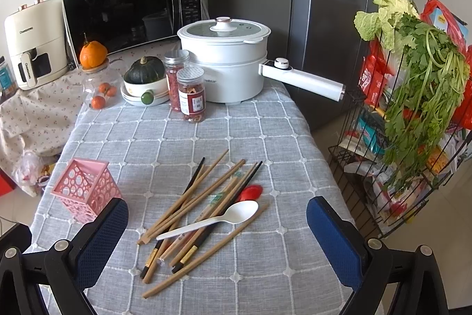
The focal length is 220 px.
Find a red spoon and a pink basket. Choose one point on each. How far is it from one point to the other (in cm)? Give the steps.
Red spoon: pixel (250, 193), depth ≈ 34.7 cm
Pink basket: pixel (84, 182), depth ≈ 31.2 cm
Gap across the image ≈ 28.5 cm
Depth gap = 34.7 - 31.2 = 3.5 cm
Total distance = √(gap across the image² + depth gap²) = √(28.5² + 3.5²) = 28.7 cm
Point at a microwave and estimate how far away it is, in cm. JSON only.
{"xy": [123, 10], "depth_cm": 53.0}
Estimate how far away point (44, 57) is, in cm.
50.3
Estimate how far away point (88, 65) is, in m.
0.473
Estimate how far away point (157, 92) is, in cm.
51.8
